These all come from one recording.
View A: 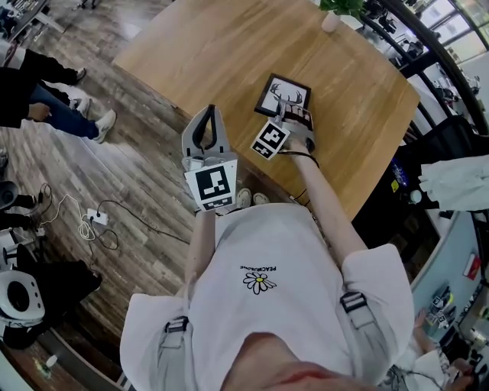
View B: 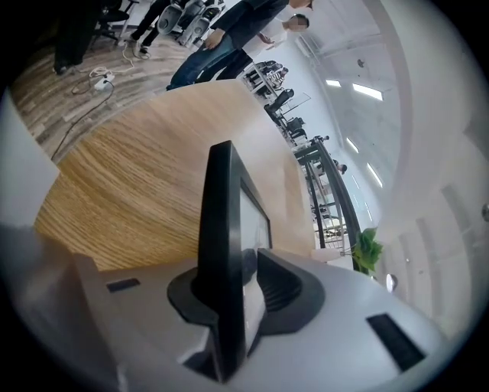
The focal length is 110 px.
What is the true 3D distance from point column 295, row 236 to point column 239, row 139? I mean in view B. 37.3 cm
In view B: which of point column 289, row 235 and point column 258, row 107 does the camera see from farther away Point column 258, row 107
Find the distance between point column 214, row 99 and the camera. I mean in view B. 23.9 cm
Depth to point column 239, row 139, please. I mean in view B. 27.7 cm
